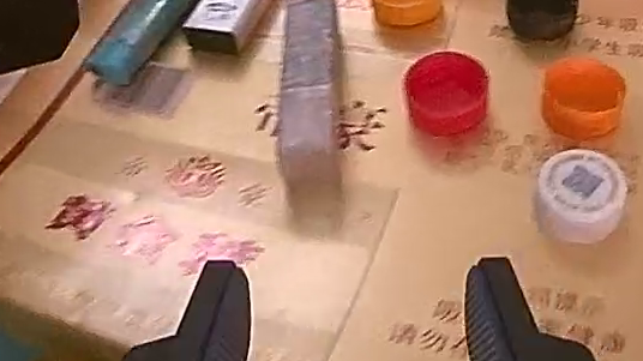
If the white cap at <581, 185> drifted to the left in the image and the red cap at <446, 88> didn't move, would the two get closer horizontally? Yes
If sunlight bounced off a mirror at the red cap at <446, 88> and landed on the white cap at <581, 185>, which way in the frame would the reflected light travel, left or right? Right
